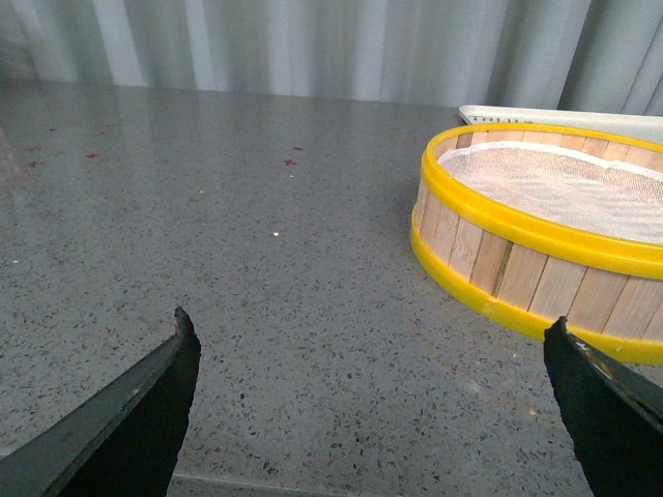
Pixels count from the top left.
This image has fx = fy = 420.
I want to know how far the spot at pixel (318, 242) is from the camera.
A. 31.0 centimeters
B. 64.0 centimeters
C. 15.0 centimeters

A

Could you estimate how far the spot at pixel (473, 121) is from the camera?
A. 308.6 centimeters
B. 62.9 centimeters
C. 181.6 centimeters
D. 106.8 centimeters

B

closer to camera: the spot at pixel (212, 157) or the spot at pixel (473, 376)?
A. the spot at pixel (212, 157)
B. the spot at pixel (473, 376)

B

